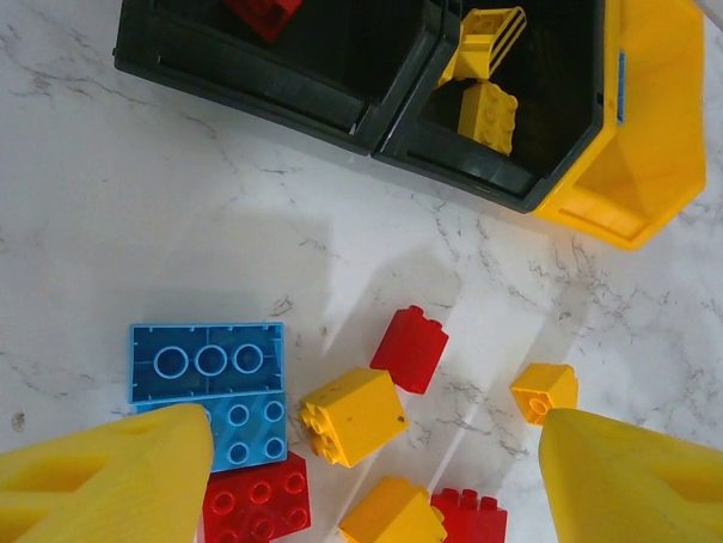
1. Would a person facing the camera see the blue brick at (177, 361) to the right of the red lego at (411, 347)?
yes
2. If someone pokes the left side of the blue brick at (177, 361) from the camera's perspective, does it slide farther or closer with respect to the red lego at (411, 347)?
closer
